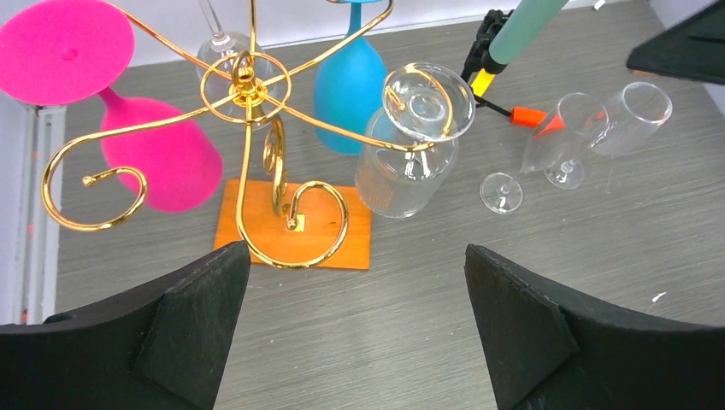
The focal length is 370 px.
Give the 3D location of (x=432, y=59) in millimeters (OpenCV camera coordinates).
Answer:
(126, -264, 663)

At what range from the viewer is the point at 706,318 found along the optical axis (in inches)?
20.50

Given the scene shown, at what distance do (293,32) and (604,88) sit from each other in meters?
0.569

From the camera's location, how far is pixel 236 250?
0.136 metres

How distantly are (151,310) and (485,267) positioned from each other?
100 millimetres

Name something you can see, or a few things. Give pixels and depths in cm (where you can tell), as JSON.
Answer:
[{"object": "rack", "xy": [246, 85], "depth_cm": 22.9}, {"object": "clear wine glass", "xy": [402, 175]}]

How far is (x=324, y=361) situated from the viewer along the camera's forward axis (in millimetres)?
472

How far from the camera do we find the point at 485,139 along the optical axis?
0.607m

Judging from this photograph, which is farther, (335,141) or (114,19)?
(335,141)

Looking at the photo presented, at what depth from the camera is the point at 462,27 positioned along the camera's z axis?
0.697 meters

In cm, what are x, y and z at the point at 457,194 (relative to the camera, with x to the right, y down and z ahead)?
(14.7, -1.8, 56.8)

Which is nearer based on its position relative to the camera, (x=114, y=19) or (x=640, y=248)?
(x=114, y=19)

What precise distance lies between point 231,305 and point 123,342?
0.059m

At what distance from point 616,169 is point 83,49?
0.700m

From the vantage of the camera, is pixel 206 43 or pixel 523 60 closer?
pixel 206 43

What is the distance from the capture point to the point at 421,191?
273 mm

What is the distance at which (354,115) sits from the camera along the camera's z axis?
1.131 feet

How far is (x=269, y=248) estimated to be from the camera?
50.1cm
